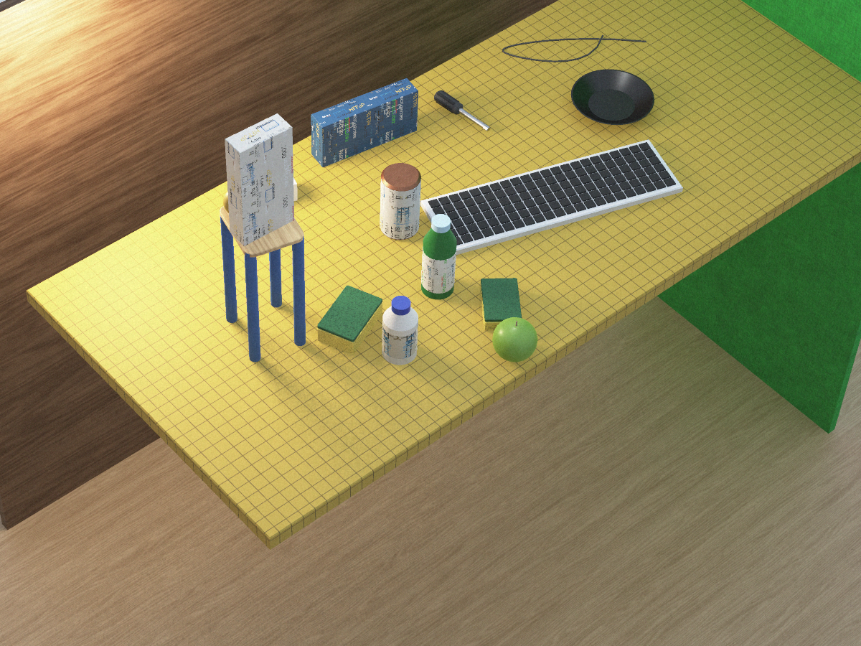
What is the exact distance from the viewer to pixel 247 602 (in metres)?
3.973

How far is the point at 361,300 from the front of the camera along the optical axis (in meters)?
3.259

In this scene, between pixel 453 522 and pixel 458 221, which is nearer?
pixel 458 221

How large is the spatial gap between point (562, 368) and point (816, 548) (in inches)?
26.69

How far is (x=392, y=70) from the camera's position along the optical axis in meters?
4.023

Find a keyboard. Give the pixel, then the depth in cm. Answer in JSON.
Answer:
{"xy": [554, 195], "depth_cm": 346.7}

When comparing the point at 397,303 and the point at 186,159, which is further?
the point at 186,159

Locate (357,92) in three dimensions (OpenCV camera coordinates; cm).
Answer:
(-14.3, -45.1, 399.0)

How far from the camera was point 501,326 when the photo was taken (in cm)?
320.0

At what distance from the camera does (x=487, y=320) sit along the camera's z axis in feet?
10.672

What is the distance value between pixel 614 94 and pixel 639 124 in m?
0.085

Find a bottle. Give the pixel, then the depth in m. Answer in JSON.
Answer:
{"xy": [400, 331], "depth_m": 3.160}

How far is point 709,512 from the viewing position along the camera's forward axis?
4.158m

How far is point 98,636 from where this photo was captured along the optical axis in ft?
12.826

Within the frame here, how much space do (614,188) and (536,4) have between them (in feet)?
2.847

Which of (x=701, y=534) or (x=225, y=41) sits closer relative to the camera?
(x=225, y=41)

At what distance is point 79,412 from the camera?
13.111 feet

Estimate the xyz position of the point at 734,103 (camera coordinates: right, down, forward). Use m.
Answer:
(0.547, -0.394, 3.662)

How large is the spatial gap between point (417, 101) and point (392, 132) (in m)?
0.070
